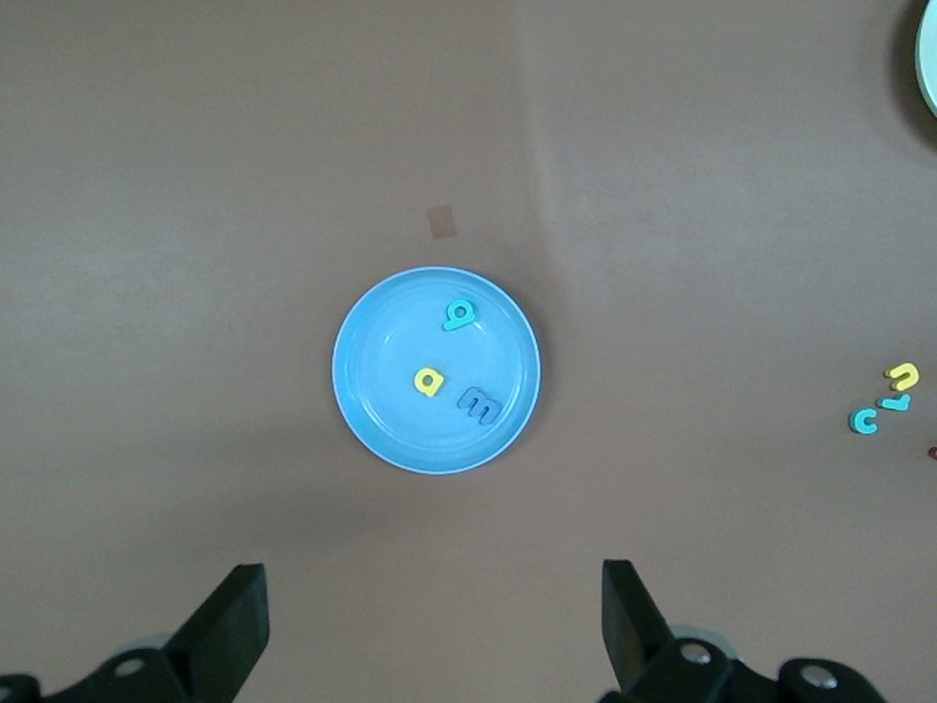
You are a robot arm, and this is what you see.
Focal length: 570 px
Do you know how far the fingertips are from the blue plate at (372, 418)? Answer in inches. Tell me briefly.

Estimated at 15.8 inches.

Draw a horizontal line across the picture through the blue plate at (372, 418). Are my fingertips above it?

No.

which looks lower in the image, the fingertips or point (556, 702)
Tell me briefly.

In the image, point (556, 702) appears lower than the fingertips.

